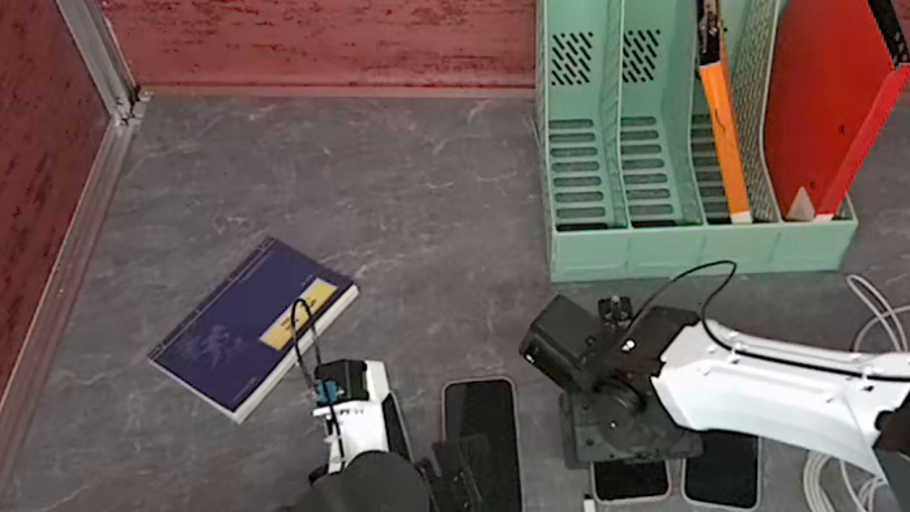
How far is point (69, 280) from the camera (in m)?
1.09
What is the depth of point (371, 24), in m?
1.19
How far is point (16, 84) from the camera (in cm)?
103.0
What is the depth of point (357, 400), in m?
0.67
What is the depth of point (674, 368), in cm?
63.8
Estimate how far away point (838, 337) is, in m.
1.02
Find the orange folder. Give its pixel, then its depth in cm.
(708, 1), 90.0 cm
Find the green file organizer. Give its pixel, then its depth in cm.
(632, 171), 115.4 cm
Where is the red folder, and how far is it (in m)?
(828, 60), 0.997 m
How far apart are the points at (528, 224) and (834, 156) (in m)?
0.36
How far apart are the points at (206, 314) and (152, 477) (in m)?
0.18
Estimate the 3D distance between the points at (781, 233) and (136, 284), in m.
0.71
